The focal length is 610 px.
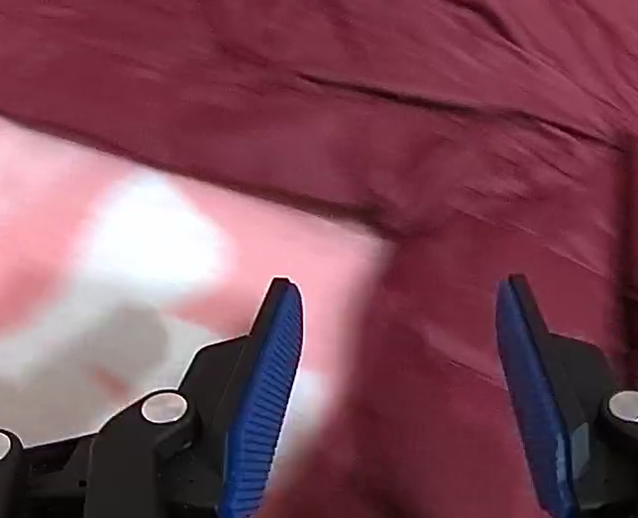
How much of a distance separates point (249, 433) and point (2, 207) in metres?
0.125

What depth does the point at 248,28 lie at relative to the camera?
21.9cm

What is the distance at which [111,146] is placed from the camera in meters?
0.187

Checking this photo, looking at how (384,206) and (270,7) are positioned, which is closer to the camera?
(384,206)

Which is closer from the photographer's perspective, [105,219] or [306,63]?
[105,219]

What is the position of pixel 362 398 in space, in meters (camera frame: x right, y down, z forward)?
(0.011, 0.039, 0.164)

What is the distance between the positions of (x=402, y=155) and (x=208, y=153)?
0.065 metres

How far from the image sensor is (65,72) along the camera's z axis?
0.192 m

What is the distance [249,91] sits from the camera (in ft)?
0.667

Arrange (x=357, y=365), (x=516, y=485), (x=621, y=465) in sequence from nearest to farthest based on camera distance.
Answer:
(x=621, y=465) < (x=516, y=485) < (x=357, y=365)

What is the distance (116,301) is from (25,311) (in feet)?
0.087

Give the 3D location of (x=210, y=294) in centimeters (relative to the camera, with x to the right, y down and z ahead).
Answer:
(-3.1, 1.1, 17.1)

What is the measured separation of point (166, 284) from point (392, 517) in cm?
8.7

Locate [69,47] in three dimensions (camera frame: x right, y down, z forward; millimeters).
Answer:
(-92, -71, 196)

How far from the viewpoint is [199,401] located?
88 millimetres

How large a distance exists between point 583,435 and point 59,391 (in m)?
0.124

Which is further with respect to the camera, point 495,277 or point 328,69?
point 328,69

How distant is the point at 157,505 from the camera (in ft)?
0.219

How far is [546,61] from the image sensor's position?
0.813 ft

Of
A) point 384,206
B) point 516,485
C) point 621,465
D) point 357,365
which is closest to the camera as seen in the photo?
point 621,465

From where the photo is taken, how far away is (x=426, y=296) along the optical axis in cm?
17.9

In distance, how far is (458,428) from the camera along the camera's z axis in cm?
15.8

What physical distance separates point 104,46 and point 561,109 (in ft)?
0.604
